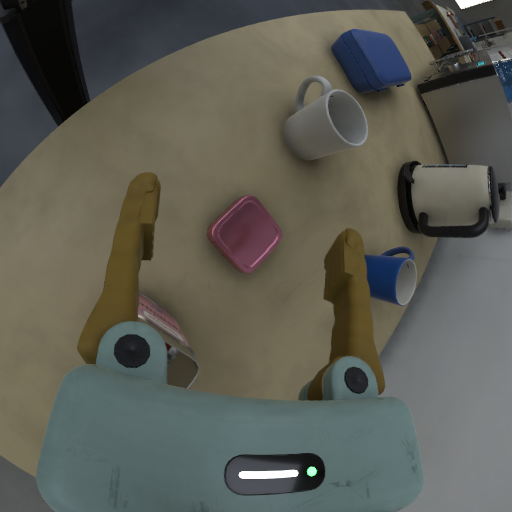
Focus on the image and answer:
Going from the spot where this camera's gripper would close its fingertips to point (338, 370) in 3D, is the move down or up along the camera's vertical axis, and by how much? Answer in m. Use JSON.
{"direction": "down", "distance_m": 0.054}

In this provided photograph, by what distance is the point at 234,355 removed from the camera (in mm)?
318

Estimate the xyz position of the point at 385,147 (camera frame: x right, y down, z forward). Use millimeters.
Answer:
(281, -235, 444)

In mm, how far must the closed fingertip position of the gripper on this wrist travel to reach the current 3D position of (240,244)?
157

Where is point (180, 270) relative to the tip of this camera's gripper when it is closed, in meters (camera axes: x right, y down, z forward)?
(-0.085, 0.037, 0.142)

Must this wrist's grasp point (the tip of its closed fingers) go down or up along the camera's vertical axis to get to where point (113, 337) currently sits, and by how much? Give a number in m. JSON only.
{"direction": "down", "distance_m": 0.040}

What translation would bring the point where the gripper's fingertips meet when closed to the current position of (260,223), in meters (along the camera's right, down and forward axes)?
(0.009, -0.020, 0.166)

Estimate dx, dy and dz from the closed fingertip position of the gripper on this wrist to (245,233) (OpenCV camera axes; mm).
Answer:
(-9, -7, 157)

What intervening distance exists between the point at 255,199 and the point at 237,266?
0.276 feet

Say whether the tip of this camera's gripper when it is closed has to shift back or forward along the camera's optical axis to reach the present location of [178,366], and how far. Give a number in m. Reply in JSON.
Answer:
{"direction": "forward", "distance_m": 0.073}

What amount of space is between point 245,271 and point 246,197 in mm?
89

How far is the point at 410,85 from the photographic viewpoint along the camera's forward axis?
0.516 m

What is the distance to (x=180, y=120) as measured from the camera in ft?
0.842

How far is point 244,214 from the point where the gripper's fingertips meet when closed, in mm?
158

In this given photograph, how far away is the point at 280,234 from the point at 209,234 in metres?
0.092

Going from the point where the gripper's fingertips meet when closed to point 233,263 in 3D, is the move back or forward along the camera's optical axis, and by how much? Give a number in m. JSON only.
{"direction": "forward", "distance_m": 0.157}

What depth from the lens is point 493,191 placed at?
0.960 ft

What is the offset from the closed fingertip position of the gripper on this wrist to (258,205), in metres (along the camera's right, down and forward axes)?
(0.006, -0.042, 0.161)

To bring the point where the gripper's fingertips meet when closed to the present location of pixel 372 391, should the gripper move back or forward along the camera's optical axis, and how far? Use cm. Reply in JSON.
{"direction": "back", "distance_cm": 7.2}

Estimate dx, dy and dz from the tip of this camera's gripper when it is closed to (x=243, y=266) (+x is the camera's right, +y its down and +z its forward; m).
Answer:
(-0.012, 0.033, 0.159)
